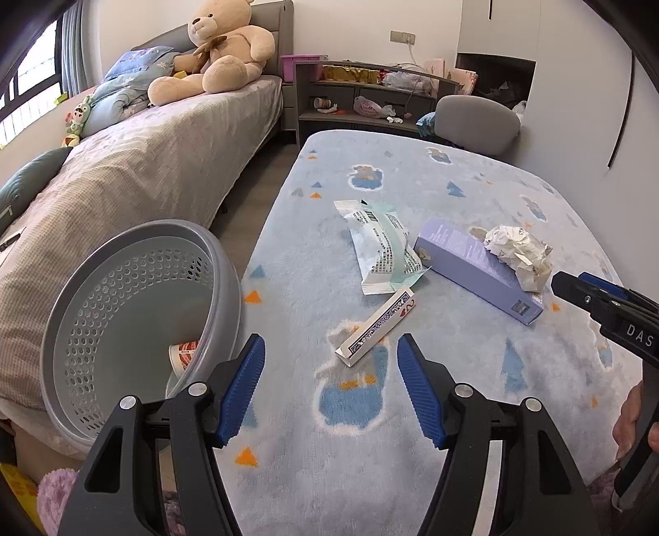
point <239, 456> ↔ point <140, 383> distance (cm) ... 30.0
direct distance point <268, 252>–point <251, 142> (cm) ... 102.8
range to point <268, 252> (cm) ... 25.2
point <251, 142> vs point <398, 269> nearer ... point <398, 269>
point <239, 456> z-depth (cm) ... 13.2
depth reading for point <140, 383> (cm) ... 29.8
